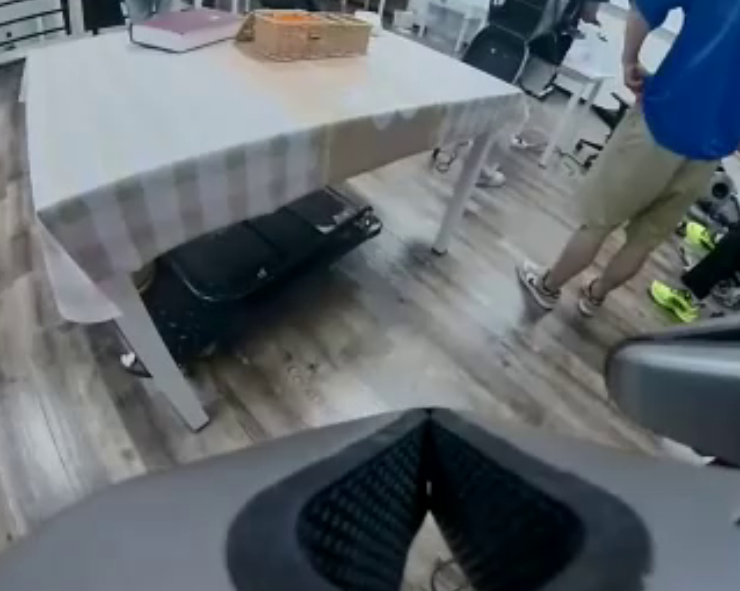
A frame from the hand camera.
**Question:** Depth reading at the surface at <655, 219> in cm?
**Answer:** 87.4 centimeters

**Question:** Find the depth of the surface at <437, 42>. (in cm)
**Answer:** 408.9 centimeters

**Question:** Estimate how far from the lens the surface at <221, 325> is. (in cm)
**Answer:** 89.0 centimeters

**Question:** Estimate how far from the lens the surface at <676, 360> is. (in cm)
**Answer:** 7.0 centimeters

